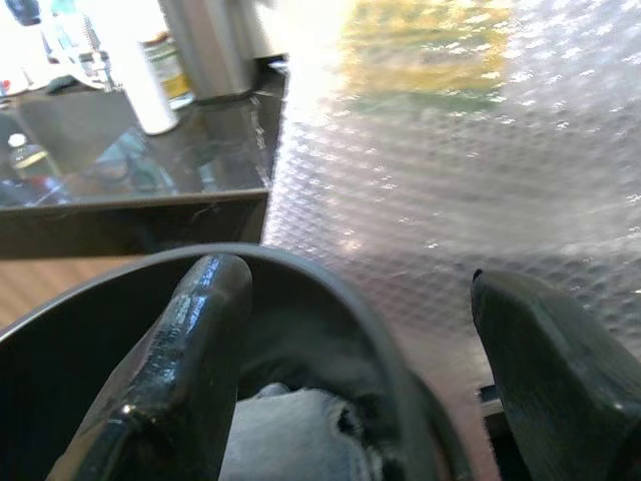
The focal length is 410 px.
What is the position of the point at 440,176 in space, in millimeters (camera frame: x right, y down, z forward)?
(57, -32, 204)

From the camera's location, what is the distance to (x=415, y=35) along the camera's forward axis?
0.170 metres

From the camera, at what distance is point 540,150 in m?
0.182

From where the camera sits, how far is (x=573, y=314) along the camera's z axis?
7.1 centimetres

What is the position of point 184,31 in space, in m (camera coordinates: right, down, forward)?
(-0.220, -0.326, 0.631)

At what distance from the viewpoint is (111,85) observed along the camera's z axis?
838 mm

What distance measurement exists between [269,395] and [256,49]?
607mm

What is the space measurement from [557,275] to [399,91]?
126mm

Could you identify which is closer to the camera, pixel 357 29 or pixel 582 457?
pixel 582 457

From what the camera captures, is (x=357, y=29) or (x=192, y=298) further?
(x=357, y=29)

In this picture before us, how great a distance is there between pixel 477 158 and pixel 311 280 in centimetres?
10.4

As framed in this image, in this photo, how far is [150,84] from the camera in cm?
60.8

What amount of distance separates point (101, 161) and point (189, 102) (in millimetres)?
184

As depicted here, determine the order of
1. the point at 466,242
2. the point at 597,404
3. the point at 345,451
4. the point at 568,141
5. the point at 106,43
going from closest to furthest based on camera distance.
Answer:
the point at 597,404
the point at 568,141
the point at 466,242
the point at 345,451
the point at 106,43

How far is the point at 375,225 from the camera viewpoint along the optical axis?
231 millimetres

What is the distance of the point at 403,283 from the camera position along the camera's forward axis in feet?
0.809

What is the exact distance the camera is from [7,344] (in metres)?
0.252

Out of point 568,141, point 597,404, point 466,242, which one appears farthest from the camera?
point 466,242

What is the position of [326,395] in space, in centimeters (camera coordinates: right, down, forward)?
(0.0, 11.5, 30.1)

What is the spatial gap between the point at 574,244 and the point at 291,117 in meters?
0.158

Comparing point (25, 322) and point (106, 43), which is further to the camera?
point (106, 43)

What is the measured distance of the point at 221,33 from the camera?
2.060 feet

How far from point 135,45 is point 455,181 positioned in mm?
561
